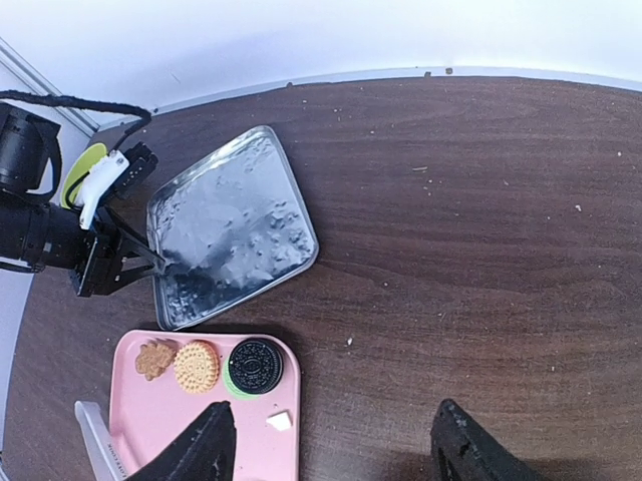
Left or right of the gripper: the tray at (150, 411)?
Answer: left
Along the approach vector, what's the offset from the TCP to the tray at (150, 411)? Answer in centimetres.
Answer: 12.4 centimetres
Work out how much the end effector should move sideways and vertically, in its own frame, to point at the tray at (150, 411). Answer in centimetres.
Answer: left by 17.8 centimetres, down by 18.5 centimetres
